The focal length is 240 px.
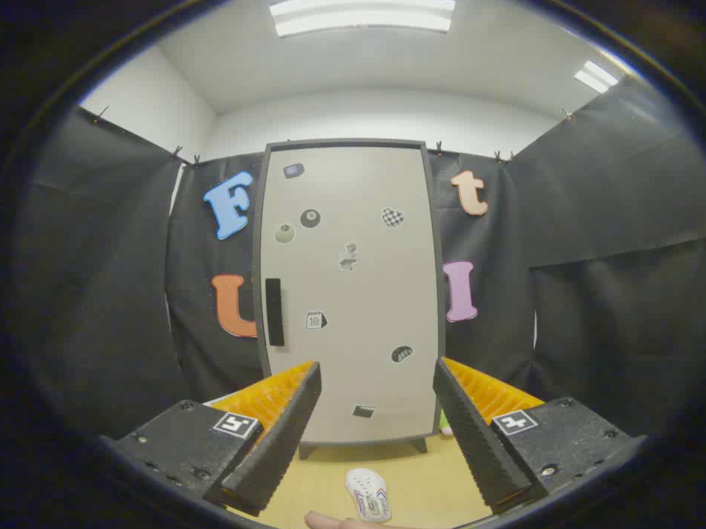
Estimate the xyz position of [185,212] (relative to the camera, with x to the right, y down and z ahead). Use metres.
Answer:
(-0.895, -0.328, 1.055)

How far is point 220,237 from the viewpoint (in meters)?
1.045

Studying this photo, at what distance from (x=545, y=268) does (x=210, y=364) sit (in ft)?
5.602

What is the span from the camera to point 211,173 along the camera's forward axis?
1.118 m

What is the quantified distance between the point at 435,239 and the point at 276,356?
17.15 inches

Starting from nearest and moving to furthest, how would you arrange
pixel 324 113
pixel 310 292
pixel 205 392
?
pixel 310 292
pixel 205 392
pixel 324 113

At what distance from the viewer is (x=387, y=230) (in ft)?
1.628

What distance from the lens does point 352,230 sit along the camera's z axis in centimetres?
49.1

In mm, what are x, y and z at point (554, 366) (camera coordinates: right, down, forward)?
(963, 557, 772)

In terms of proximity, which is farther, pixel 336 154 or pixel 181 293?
pixel 181 293

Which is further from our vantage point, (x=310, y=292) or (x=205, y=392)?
(x=205, y=392)

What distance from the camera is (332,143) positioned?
0.519 meters

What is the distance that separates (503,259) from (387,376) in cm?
98.6

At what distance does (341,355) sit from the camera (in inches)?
17.82

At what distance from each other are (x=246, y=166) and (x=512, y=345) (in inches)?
69.04

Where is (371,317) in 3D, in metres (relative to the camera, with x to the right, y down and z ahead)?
(0.036, 0.119, 0.468)

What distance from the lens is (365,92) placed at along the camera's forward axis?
1618 millimetres

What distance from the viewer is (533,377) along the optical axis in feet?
2.944

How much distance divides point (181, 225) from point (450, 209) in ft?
4.628

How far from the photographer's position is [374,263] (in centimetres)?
48.4

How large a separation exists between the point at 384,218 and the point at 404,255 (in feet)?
0.324

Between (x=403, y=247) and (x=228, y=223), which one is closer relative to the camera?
(x=403, y=247)

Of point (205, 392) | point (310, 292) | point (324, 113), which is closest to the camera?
point (310, 292)
